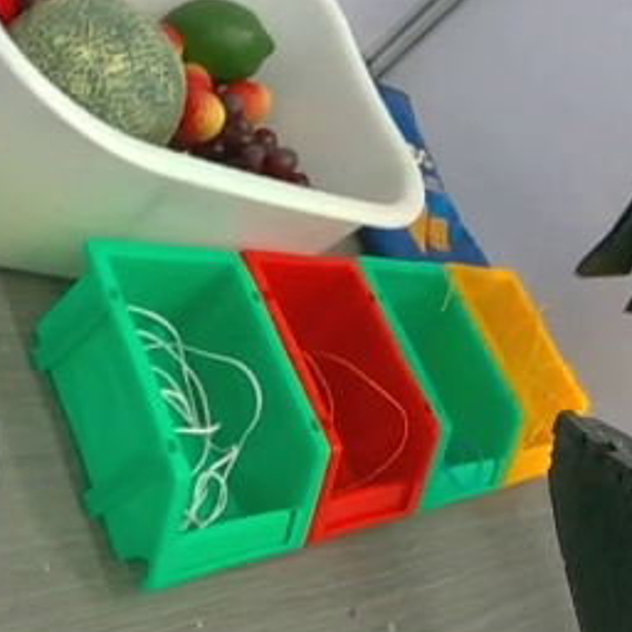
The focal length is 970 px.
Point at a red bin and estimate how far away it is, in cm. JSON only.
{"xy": [366, 396], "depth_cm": 66.6}
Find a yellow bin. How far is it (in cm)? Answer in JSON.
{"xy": [541, 378], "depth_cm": 84.6}
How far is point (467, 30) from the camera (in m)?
1.095
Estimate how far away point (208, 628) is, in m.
0.530
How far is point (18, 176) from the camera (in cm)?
49.3
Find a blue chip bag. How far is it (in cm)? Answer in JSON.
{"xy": [438, 238], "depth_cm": 95.3}
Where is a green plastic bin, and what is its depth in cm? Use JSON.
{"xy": [92, 354], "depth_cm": 51.9}
